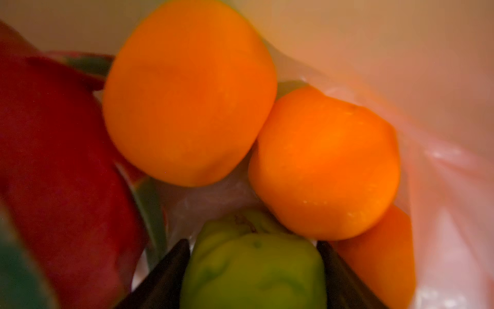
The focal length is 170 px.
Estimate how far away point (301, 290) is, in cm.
6.2
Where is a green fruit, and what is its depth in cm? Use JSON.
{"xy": [254, 266], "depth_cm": 6.3}
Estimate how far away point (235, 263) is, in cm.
6.4
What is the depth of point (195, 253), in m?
0.074
